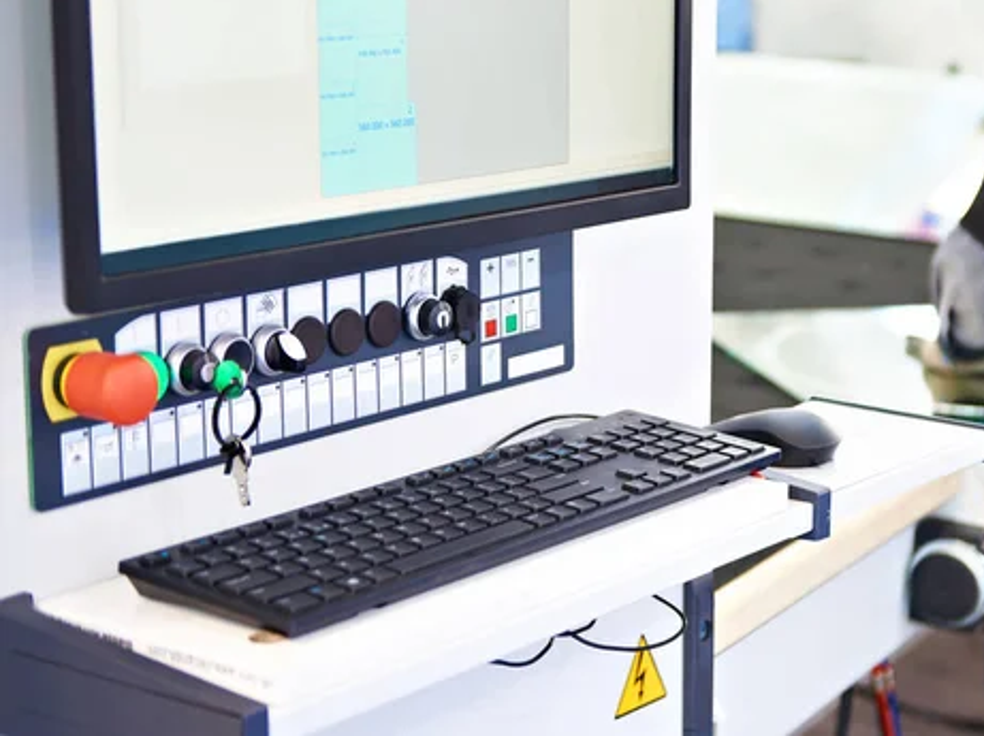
Point x=978, y=540 or the black computer keyboard, farther from camera?
a) point x=978, y=540
b) the black computer keyboard
a) point x=978, y=540
Using depth, how far is the computer mouse at x=786, y=436 from the dark control box at x=297, y=363?
a) 36 centimetres
b) 76 centimetres
c) 161 centimetres
d) 17 centimetres
a) 36 centimetres
point x=611, y=180 further than 100 centimetres from cam
a) Yes
b) No
a) Yes
hey which is further back, point x=120, y=233 or point x=457, y=299
a) point x=120, y=233
b) point x=457, y=299
b) point x=457, y=299
Next, the distance between the black computer keyboard at x=440, y=521 and point x=457, y=299.
a) 104 centimetres
b) 224 centimetres
c) 49 centimetres
d) 23 centimetres
d) 23 centimetres
how far away is the dark control box from the camera in this shot
a) 288 centimetres
b) 98 centimetres
c) 57 centimetres
d) 168 centimetres
d) 168 centimetres
How far from the camera would you say the computer mouse is?
a) 106 centimetres
b) 318 centimetres
c) 184 centimetres
d) 552 centimetres
c) 184 centimetres
